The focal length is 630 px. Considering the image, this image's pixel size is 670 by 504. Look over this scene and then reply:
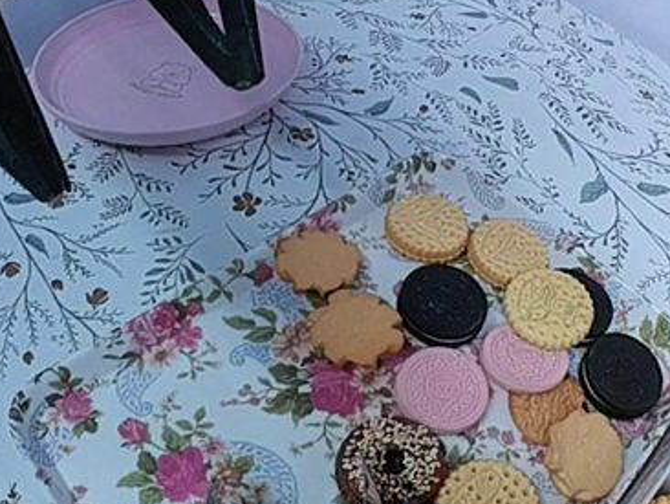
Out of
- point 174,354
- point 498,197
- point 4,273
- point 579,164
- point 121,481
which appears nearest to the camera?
point 121,481

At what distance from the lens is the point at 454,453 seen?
267 mm

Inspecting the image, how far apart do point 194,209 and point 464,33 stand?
12.45 inches

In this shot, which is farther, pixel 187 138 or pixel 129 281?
pixel 187 138

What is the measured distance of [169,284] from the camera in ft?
1.050

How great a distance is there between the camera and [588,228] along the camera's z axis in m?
0.378

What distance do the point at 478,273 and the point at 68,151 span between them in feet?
0.885

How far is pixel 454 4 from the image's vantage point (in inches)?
22.51

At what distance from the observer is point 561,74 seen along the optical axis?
50.4 cm

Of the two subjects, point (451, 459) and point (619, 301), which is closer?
point (451, 459)

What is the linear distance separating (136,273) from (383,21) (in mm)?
341

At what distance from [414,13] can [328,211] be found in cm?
29.6

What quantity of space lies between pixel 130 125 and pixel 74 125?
41mm

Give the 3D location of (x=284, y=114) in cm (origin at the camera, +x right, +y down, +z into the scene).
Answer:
(-3.4, -9.5, 42.6)

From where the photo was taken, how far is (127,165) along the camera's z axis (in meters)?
0.377

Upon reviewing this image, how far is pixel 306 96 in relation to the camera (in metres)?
0.442

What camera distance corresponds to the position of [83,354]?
26.7 cm

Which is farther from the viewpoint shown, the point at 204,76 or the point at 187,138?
the point at 204,76

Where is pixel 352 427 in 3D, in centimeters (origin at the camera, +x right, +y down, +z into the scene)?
(0.9, 7.9, 27.2)

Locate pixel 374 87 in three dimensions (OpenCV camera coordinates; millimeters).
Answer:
(31, -123, 458)

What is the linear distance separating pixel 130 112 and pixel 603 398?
0.344 meters

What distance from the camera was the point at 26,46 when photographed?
501 millimetres

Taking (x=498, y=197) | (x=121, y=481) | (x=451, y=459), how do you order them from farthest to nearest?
1. (x=498, y=197)
2. (x=451, y=459)
3. (x=121, y=481)
